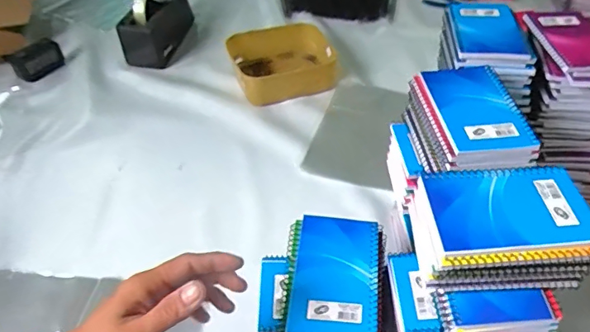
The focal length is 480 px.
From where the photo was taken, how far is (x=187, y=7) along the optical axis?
1.069 meters

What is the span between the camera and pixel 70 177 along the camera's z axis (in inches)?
30.47

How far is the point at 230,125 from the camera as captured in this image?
85.4 cm

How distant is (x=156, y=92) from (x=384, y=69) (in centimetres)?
47.5

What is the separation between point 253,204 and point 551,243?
49.4cm

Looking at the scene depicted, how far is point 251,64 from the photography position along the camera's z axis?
97.9cm

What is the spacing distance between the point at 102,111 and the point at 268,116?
281mm

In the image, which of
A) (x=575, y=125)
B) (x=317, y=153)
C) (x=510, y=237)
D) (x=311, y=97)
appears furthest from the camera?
(x=311, y=97)

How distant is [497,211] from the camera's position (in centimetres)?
37.1

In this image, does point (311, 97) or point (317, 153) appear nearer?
point (317, 153)

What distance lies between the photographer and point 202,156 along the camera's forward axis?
80.8cm

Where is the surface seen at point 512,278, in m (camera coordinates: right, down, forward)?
(0.177, 0.092, 0.370)

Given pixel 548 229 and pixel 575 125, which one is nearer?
pixel 548 229

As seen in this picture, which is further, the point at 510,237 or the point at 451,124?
the point at 451,124

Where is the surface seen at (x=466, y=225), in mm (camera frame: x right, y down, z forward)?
(135, 46, 360)

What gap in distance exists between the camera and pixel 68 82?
0.911 meters

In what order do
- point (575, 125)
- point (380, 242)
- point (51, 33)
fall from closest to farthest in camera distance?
point (380, 242) < point (575, 125) < point (51, 33)

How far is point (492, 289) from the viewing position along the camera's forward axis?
14.92 inches

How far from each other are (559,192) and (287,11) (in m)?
0.889

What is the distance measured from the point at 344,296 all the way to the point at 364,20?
0.820 metres

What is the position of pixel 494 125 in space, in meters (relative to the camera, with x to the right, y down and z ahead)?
(0.192, -0.039, 0.438)

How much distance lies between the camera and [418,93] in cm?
49.6

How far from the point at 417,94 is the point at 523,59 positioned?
0.478ft
